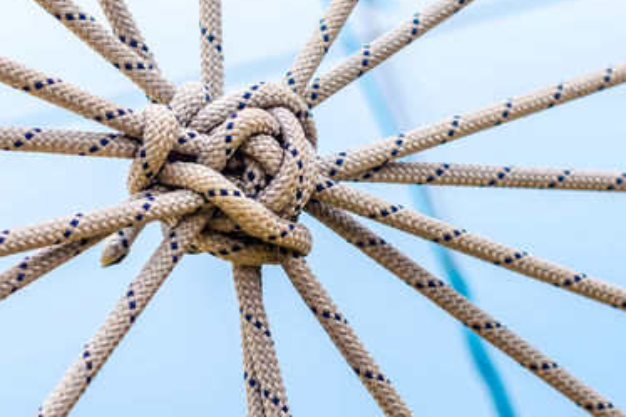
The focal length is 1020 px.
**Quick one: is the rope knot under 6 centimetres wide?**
no

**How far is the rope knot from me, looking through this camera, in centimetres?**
I'd estimate 45 centimetres.

